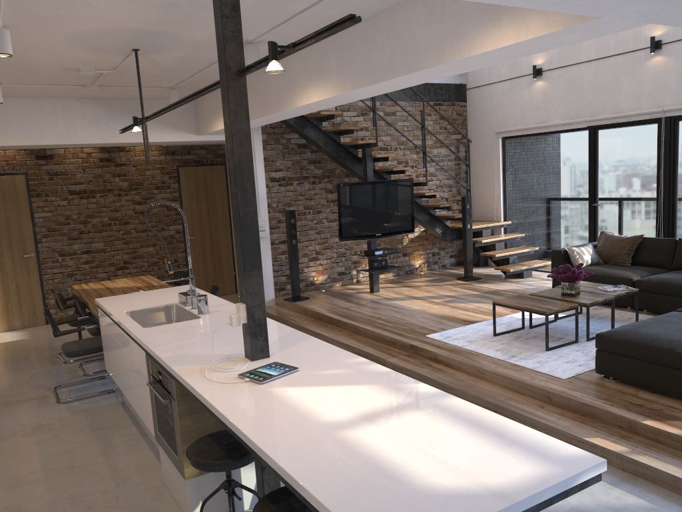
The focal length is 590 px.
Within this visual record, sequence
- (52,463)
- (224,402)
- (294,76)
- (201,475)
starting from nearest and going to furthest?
(224,402) < (201,475) < (52,463) < (294,76)

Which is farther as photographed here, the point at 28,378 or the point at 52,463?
the point at 28,378

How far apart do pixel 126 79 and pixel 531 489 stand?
17.7ft

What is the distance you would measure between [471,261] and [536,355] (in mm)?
3642

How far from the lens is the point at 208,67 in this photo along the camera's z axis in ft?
17.6

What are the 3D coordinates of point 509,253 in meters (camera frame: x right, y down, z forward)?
(2.41, -0.17, 8.45)

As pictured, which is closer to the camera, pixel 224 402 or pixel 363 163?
pixel 224 402

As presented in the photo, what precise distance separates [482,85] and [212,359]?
7697 millimetres

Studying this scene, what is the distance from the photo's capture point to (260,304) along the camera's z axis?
300cm

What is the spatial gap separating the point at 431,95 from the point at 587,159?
2607mm

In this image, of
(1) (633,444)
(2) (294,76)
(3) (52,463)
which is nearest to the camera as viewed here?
(1) (633,444)

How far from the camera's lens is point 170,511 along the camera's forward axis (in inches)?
132

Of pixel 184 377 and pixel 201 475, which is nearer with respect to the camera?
pixel 184 377

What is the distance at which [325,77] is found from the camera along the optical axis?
4.64 meters

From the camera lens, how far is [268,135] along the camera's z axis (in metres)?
7.91

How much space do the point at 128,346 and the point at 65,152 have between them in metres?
5.31

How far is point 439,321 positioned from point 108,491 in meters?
3.77

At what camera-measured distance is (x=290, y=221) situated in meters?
7.74

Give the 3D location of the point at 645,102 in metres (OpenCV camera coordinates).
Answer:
(3.65, -1.95, 7.10)

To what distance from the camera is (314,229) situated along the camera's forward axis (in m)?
8.41

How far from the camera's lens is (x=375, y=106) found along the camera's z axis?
754 cm

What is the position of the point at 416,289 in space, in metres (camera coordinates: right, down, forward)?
(1.04, 0.34, 8.11)

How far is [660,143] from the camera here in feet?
23.1
